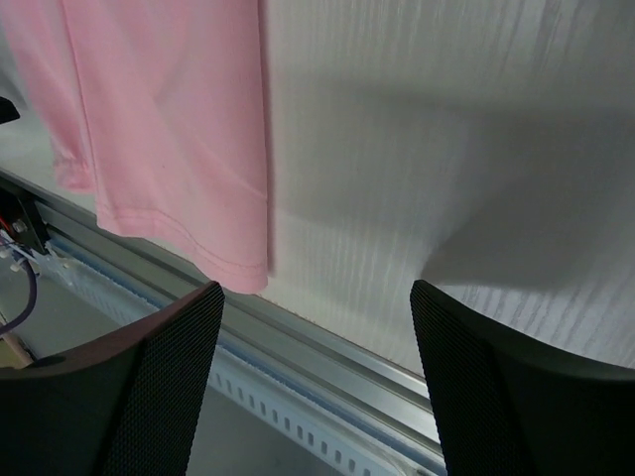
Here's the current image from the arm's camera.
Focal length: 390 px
fingers to the pink cloth at pixel (144, 88) forward along the gripper's pointing direction: 89 millimeters
lateral correction for the pink cloth at pixel (144, 88): 80 millimeters to the left
the pink hem at pixel (140, 223) from gripper fingertips: 133 millimeters
